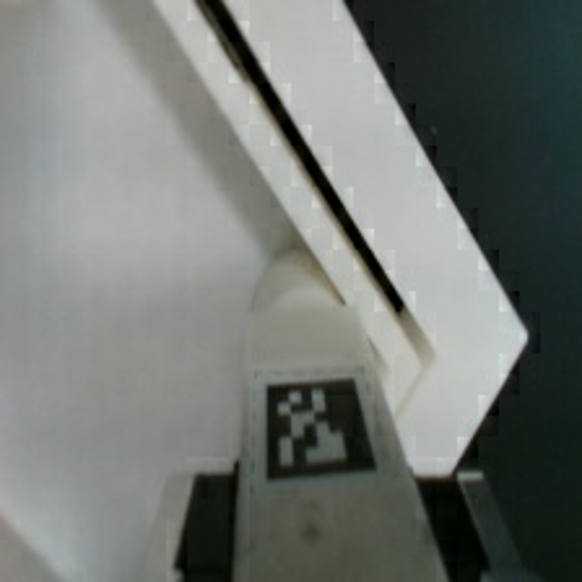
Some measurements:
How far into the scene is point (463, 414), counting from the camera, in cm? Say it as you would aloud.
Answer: Twelve centimetres
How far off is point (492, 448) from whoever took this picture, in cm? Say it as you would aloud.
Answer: Sixteen centimetres
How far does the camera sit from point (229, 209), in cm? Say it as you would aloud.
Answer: Fourteen centimetres
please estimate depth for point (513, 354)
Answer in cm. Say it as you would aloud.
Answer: Twelve centimetres
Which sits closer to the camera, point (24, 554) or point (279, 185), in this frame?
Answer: Point (279, 185)
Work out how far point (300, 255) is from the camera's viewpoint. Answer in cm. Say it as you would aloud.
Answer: Thirteen centimetres
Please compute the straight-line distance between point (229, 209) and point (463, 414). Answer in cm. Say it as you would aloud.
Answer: Eight centimetres
